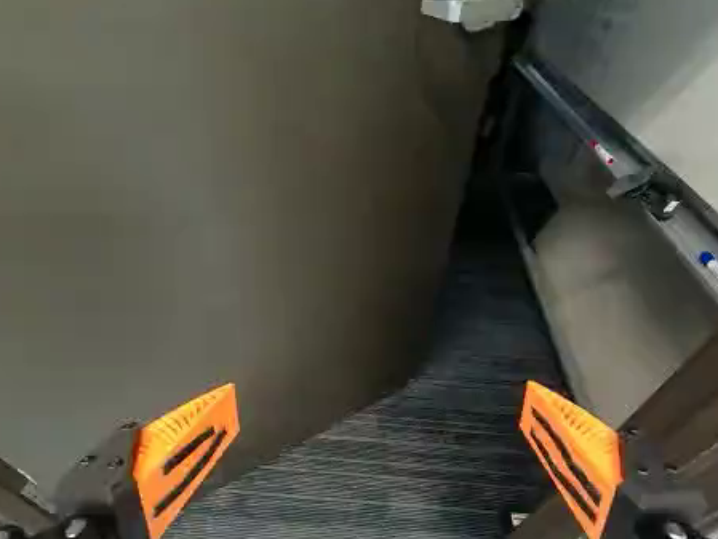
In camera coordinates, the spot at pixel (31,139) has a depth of 0.423 m.
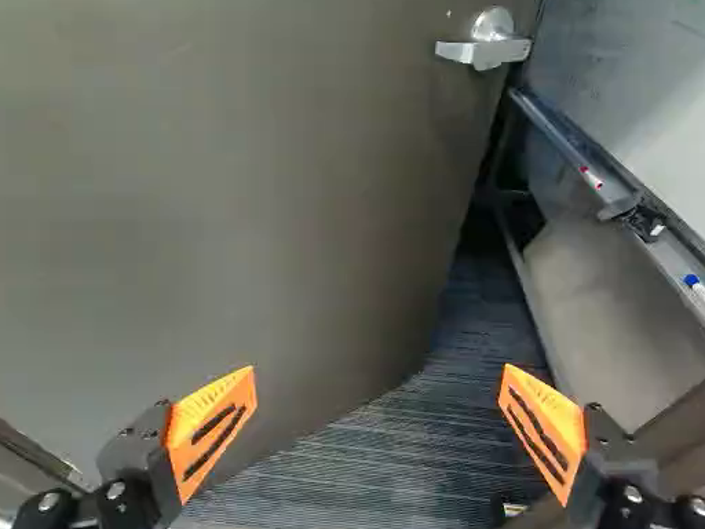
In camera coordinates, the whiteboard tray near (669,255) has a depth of 0.696 m.
